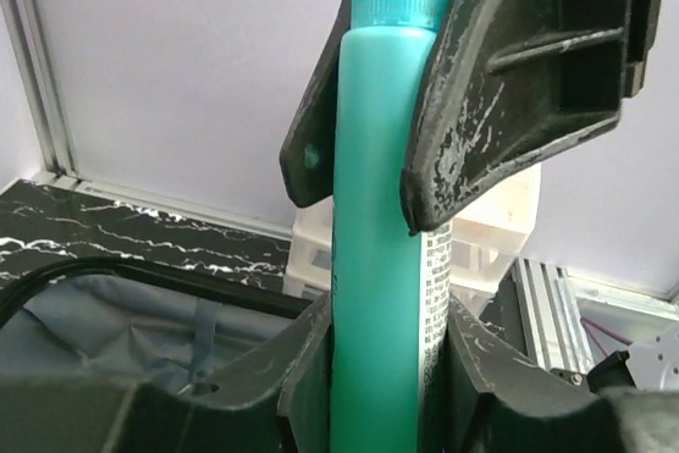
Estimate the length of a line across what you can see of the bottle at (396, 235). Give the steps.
True span ≈ 2.5 cm
Endpoints: (334, 234), (448, 236)
Apparent span = √((448 − 334)² + (236 − 234)²) = 114 px
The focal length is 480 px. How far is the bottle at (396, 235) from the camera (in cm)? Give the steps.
Distance = focal length × true span ÷ apparent span = 480 × 2.5 ÷ 114 = 10.5 cm
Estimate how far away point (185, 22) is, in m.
0.58
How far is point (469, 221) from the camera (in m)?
0.46
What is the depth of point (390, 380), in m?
0.10
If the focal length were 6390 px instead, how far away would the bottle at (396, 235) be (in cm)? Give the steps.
Distance = focal length × true span ÷ apparent span = 6390 × 2.5 ÷ 114 = 140.1 cm
